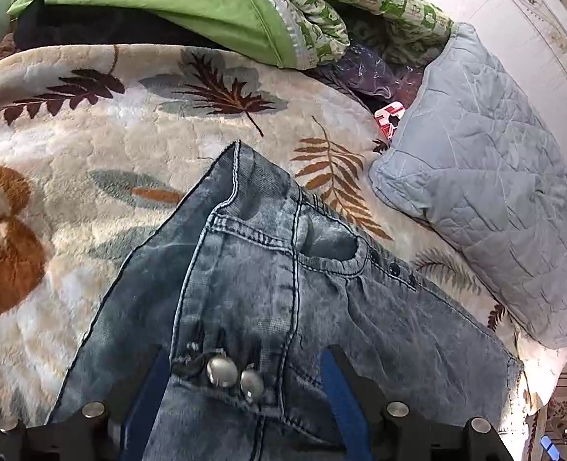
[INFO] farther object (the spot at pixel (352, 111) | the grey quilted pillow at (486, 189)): The spot at pixel (352, 111).
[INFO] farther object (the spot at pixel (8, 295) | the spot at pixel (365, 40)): The spot at pixel (365, 40).
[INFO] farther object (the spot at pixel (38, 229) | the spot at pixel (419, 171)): The spot at pixel (419, 171).
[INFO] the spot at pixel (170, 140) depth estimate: 25 cm.
